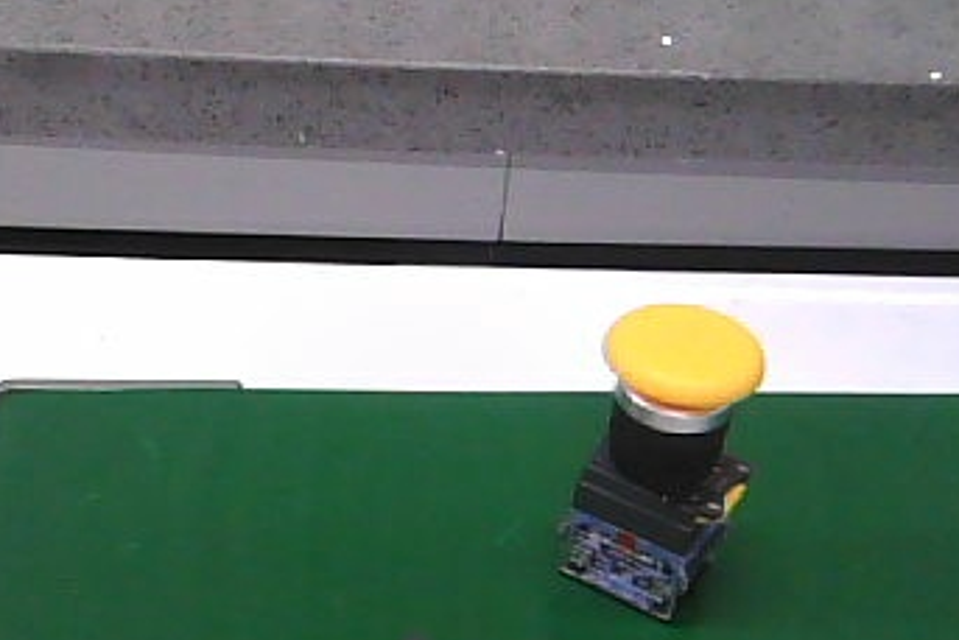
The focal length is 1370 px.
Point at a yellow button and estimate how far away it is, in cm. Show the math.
Pixel: (691, 359)
Opposite edges: (610, 332), (759, 381)
Span in the image = √((759 − 610)² + (381 − 332)²) = 157 px
Real span ≈ 3.5 cm
Distance from the camera = focal length × real span / span in the image = 1370 × 3.5 / 157 = 30.5 cm
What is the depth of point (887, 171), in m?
0.589
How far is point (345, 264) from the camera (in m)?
0.611
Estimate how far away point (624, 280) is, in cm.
60.7
